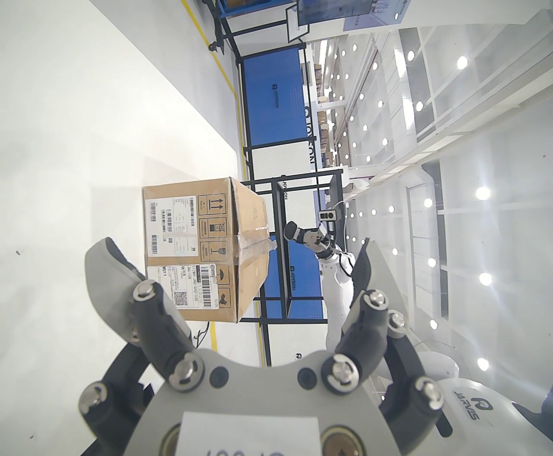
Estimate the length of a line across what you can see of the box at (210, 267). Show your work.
Actual size ≈ 23.0 cm
Edges: (204, 180), (215, 320)
Size in the image = √((215 - 204)² + (320 - 180)²) = 140 px
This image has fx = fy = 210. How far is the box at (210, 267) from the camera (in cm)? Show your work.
Distance from the camera = focal length · actual size / size in the image = 210 · 23.0 / 140 = 34.5 cm
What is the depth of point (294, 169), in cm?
325.2
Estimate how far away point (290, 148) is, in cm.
325.1
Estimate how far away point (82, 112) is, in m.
0.255
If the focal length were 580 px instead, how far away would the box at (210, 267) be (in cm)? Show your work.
Distance from the camera = focal length · actual size / size in the image = 580 · 23.0 / 140 = 95.3 cm
